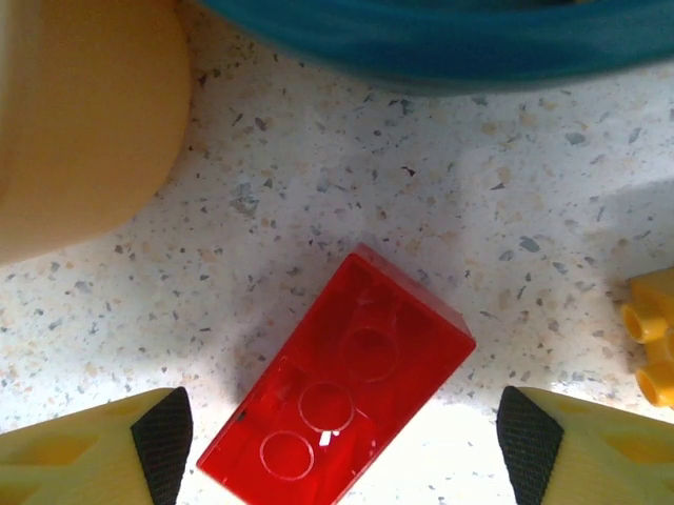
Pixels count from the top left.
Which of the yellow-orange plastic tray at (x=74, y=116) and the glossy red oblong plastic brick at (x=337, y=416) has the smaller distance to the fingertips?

Nearer: the glossy red oblong plastic brick

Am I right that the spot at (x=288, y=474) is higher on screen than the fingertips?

No

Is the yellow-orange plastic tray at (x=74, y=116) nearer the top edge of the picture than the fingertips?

Yes

